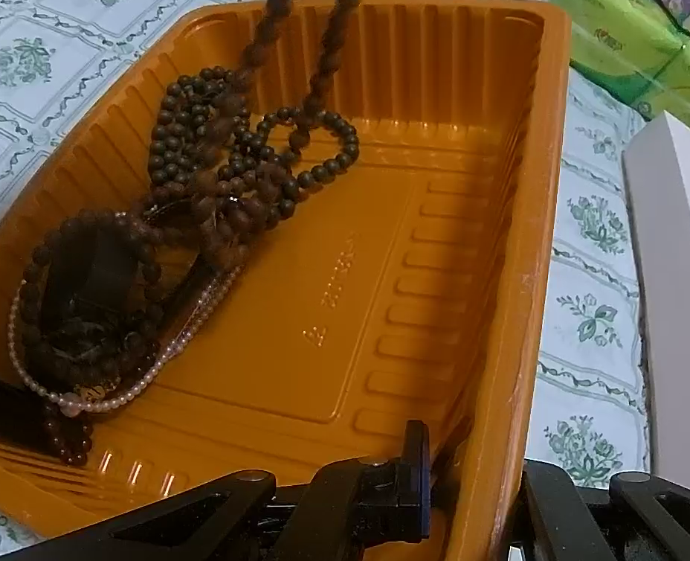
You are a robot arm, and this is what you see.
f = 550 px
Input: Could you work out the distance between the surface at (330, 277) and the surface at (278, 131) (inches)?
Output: 4.1 in.
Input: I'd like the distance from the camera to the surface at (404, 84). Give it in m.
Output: 0.255 m.
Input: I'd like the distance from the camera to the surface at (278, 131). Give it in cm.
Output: 28.6 cm.
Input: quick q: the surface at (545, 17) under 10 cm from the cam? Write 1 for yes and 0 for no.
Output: 0
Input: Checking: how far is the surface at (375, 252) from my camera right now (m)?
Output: 0.219 m.
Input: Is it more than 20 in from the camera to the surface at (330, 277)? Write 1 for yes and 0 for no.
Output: 0
